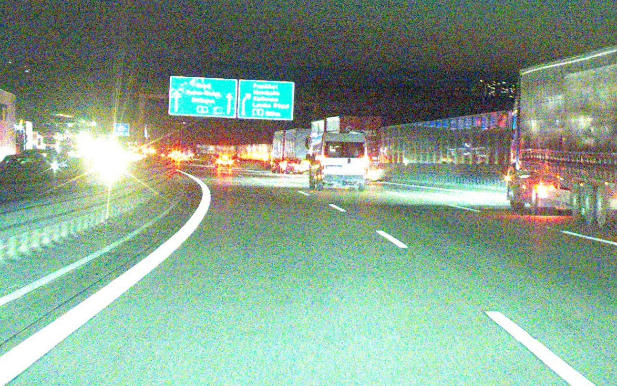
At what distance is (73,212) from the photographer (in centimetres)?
2409

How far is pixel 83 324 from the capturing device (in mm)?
14823

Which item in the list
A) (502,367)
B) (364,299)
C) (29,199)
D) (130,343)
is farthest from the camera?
(29,199)

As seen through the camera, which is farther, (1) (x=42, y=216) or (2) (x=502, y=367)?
(1) (x=42, y=216)

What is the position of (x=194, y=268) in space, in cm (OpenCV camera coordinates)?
(-154, 101, 2215)

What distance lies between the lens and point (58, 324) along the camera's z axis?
1477 centimetres

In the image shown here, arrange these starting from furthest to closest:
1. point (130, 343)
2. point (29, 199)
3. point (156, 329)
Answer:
point (29, 199) → point (156, 329) → point (130, 343)

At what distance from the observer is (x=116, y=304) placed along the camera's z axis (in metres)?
16.8

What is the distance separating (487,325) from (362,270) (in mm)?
7151

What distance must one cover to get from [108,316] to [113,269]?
6.27 m

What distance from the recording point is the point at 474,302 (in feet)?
55.6

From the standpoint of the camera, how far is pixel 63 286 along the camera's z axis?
1877 cm

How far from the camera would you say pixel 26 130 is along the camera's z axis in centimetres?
7328

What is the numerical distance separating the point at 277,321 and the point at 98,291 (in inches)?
150

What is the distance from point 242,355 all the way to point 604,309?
506cm

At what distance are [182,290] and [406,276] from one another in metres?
3.60

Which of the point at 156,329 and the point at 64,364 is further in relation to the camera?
the point at 156,329

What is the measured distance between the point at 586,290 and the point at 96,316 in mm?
5904

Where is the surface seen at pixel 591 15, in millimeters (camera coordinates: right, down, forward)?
(5331, -3335, 30630)

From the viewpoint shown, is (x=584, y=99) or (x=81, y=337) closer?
(x=81, y=337)

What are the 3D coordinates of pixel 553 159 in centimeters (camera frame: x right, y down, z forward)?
(629, -87, 4167)

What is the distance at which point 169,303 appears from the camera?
1684cm

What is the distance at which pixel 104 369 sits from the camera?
11774mm
